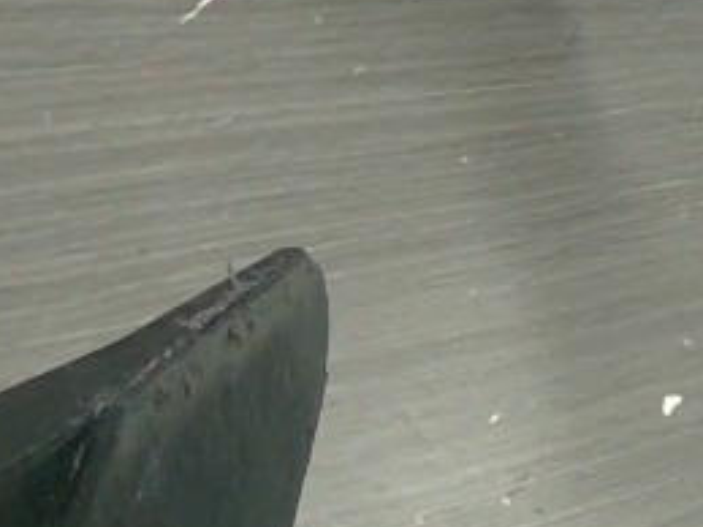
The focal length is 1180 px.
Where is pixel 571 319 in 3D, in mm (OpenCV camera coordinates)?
(89, 23, 471)

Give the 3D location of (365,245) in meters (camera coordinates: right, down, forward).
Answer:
(0.007, -0.007, 0.450)

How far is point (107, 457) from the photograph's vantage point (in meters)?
0.098

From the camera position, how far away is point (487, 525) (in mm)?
444

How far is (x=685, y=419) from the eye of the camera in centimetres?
47.7

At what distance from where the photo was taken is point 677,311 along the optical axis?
48.6 cm

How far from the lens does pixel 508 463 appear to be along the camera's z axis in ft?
1.480

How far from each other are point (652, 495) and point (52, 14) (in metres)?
0.286

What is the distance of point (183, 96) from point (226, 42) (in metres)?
0.027

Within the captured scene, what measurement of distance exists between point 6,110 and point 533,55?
0.201 metres

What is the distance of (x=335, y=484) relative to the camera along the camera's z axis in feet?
1.413

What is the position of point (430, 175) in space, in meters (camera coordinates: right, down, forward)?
(0.032, -0.034, 0.464)

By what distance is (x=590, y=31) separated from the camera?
1.643 feet

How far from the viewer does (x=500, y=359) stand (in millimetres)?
458

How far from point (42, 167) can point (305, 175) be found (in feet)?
0.288

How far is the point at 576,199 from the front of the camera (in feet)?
1.580

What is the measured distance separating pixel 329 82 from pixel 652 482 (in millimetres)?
203

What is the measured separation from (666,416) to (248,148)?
19.8cm
